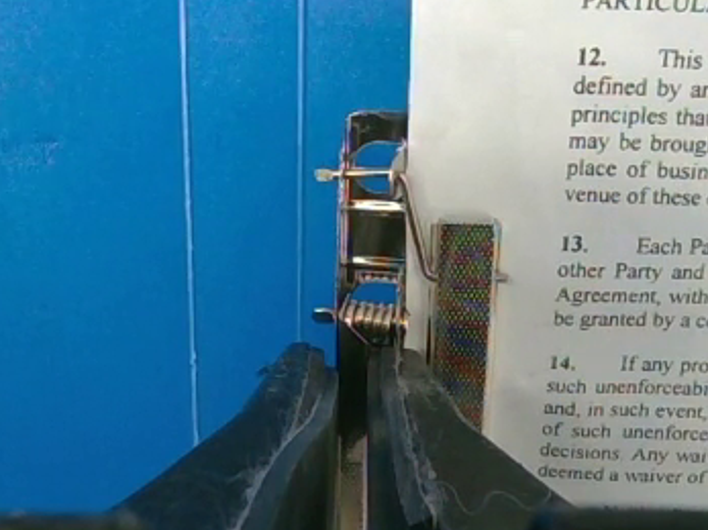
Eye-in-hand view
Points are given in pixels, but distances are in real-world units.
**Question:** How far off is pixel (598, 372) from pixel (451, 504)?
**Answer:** 0.083 meters.

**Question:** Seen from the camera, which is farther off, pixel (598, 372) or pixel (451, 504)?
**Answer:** Pixel (598, 372).

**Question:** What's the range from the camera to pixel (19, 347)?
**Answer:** 0.287 meters.

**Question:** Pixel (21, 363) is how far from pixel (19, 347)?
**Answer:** 0.005 meters.

